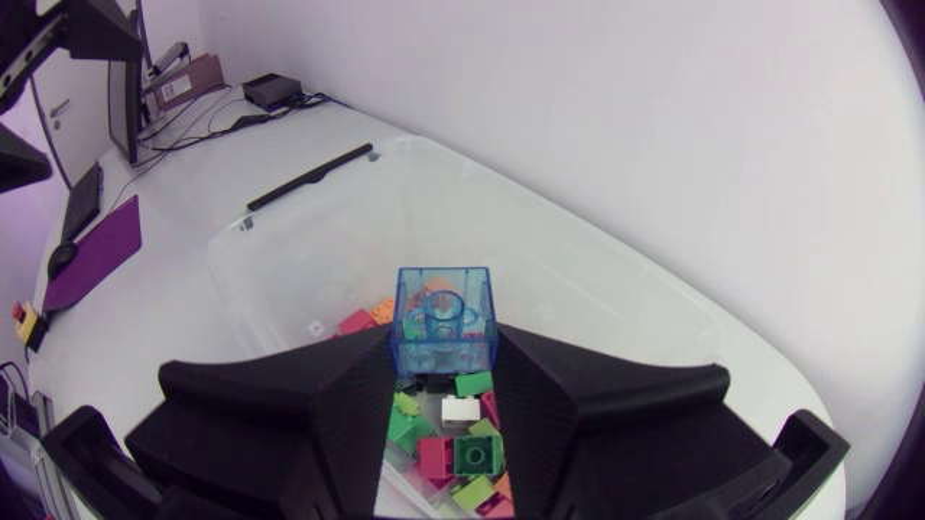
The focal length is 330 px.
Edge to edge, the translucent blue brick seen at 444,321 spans 32 mm.
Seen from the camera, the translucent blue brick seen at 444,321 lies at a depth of 102 mm.
